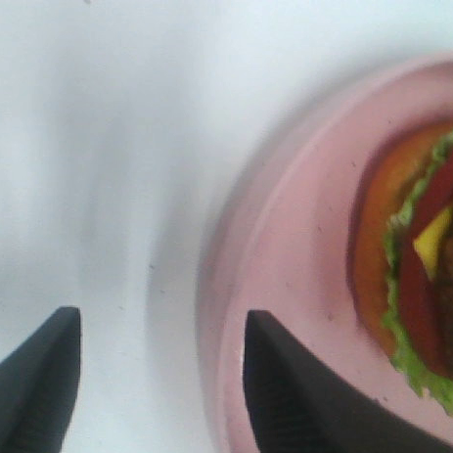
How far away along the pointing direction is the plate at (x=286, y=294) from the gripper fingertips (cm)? 5.9 cm
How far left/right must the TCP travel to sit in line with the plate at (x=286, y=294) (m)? 0.045 m to the right
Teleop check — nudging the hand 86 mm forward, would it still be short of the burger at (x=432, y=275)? No
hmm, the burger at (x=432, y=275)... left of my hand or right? Right
